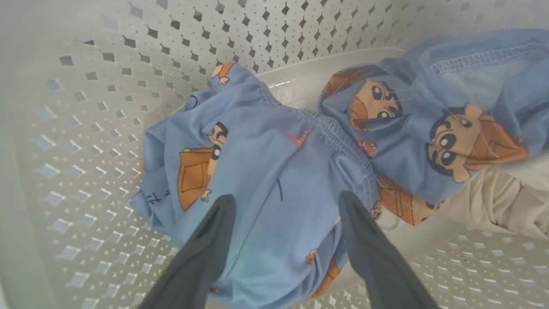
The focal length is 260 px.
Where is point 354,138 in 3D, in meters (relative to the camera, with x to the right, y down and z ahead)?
(0.048, -0.009, 0.153)

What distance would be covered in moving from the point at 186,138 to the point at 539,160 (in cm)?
18.0

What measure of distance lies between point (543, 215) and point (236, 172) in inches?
6.25

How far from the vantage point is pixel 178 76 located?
6.33 inches

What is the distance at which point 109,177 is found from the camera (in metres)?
0.154

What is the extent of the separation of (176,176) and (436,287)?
0.186m

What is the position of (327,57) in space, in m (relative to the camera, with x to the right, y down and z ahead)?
(0.038, -0.070, 0.185)

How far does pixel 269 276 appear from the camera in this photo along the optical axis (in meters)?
0.115

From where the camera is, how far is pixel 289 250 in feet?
0.378

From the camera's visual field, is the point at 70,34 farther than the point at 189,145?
No

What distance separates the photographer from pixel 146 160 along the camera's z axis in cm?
16.9

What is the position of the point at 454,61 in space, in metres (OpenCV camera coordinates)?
(0.097, -0.050, 0.133)

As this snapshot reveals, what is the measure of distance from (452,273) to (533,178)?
0.093 metres

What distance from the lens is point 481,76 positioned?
12.7 cm

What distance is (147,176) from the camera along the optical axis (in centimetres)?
17.0

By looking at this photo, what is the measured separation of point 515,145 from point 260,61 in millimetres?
147

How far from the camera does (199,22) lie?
0.429 ft

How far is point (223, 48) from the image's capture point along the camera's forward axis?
15.4 cm
